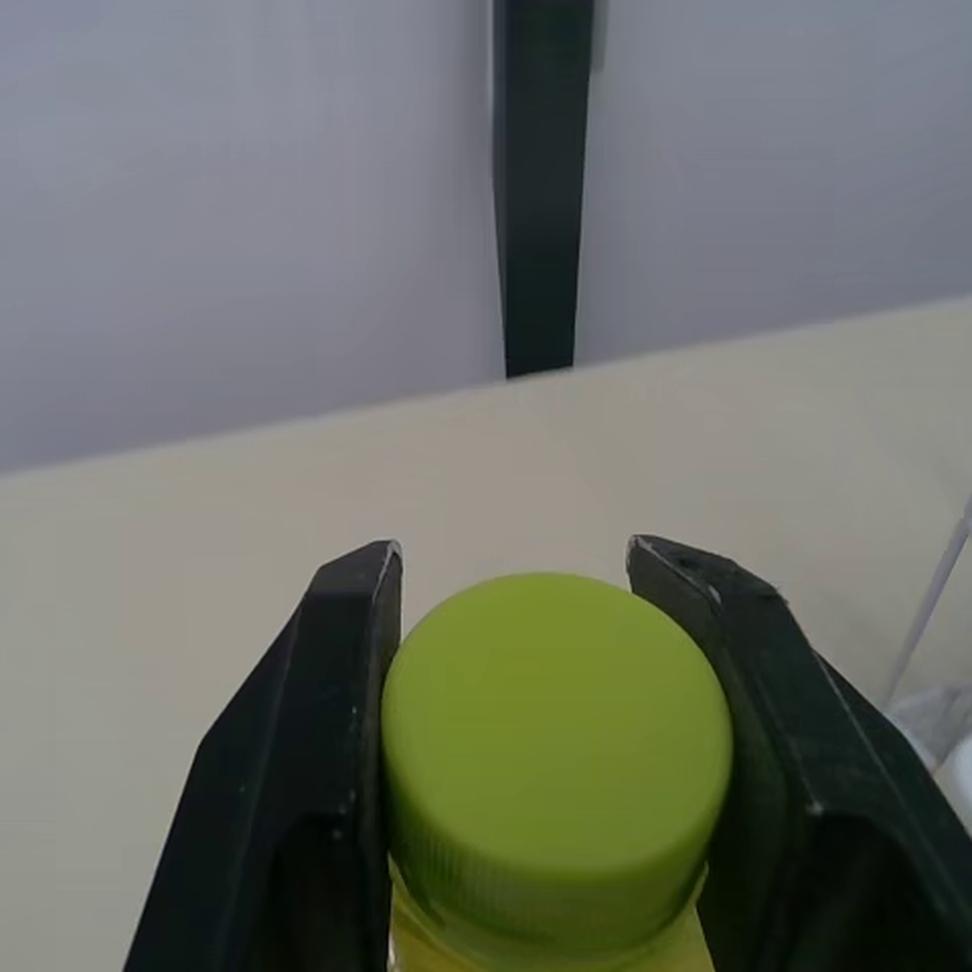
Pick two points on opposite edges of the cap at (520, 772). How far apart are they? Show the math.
Real size: about 2.8 cm
Endpoints: (387, 772), (730, 772)
Size in pixels = 730 - 387 = 343 px
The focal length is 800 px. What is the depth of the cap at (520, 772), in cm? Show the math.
Depth = focal length * real size / size in pixels = 800 * 2.8 / 343 = 6.5 cm
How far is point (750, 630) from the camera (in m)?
0.072
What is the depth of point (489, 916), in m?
0.063
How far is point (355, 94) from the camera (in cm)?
58.2
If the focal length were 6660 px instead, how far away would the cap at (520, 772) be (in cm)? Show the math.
Depth = focal length * real size / size in pixels = 6660 * 2.8 / 343 = 54.4 cm
